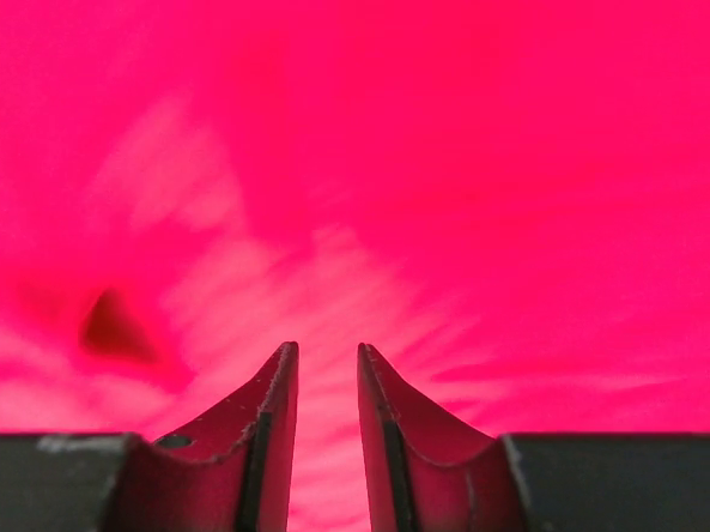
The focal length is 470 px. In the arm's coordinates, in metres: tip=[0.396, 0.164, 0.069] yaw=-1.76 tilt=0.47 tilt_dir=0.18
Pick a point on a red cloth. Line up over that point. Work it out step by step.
Red cloth: pixel (461, 186)
Going straight down, the gripper lands at: (351, 282)
Gap right in the image ≈ 0.042 m
Gap up in the image ≈ 0.043 m
Image right, in the arm's axes = (cos(yaw), sin(yaw)) = (cos(-1.76), sin(-1.76)) = (-0.188, -0.982)
Image up, in the arm's axes = (-sin(yaw), cos(yaw)) = (0.982, -0.188)
Move = gap right · image right + gap up · image up = 0.042 · (-0.188, -0.982) + 0.043 · (0.982, -0.188) = (0.034, -0.049) m
Target = tip + move = (0.396, 0.164) + (0.034, -0.049) = (0.430, 0.115) m
Length of the move = √(0.034² + (-0.049)²) = 0.060 m
Lined up before the move (within 0.02 m)? 0.060 ≥ 0.02, so no
